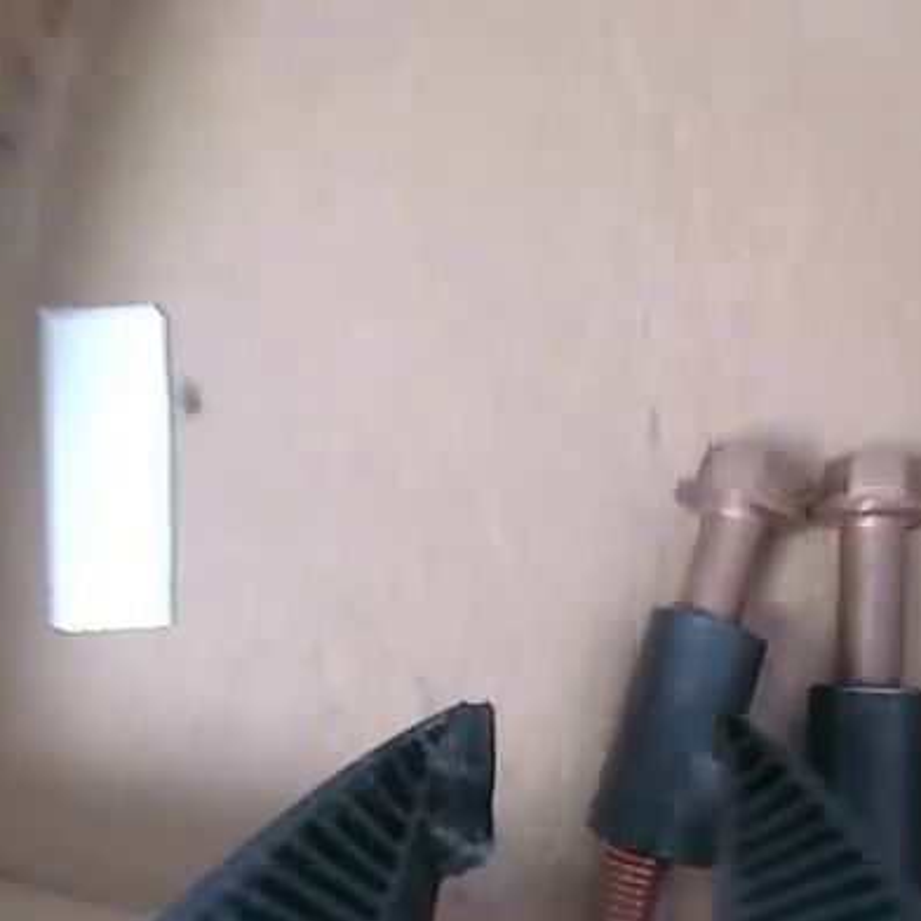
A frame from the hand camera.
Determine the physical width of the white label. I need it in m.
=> 0.019 m.
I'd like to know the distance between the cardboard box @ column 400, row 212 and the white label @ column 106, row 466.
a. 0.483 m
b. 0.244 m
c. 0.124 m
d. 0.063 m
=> d
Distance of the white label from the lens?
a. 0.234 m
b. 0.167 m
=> b
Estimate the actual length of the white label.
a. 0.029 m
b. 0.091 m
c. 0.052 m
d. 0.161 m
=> c
